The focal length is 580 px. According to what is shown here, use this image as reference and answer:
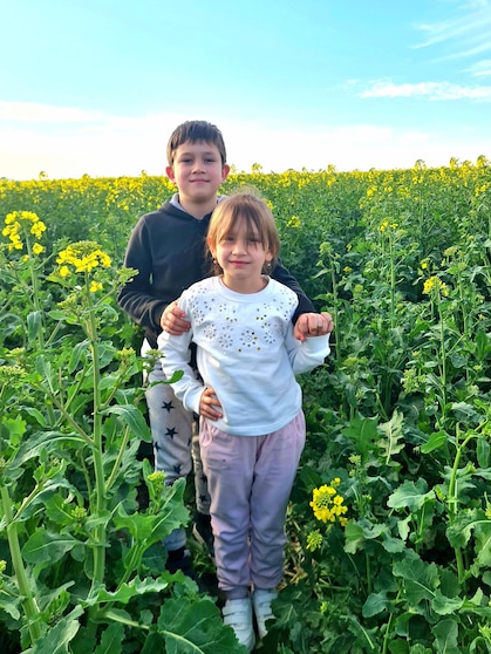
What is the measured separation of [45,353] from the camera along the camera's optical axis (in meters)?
2.20

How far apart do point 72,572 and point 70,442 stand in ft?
2.00

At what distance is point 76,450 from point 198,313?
76 cm

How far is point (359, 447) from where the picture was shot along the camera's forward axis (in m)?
2.54

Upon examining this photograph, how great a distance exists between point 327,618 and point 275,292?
1.27 metres

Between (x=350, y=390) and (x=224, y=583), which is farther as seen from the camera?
(x=350, y=390)

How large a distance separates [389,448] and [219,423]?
794 millimetres

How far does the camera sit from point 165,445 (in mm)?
2824

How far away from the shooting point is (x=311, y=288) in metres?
5.49

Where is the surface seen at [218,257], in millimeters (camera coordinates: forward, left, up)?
(2368, 111, 288)

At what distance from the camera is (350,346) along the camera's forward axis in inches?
142

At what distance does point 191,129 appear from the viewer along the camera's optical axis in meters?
2.74

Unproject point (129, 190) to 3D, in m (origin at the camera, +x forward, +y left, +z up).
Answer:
(8.40, 1.71, 2.01)

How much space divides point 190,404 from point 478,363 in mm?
1613

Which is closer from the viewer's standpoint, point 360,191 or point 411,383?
point 411,383

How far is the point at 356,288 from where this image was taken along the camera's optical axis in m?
3.67

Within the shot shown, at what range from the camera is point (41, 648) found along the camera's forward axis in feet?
4.71

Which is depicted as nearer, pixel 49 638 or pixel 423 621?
pixel 49 638

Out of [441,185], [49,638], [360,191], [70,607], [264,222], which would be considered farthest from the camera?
[360,191]

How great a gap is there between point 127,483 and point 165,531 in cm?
33

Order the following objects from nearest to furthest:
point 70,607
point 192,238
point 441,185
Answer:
point 70,607 → point 192,238 → point 441,185

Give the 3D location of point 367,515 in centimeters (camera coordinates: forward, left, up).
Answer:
(225, -47, -72)

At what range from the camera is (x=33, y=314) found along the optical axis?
7.16 feet
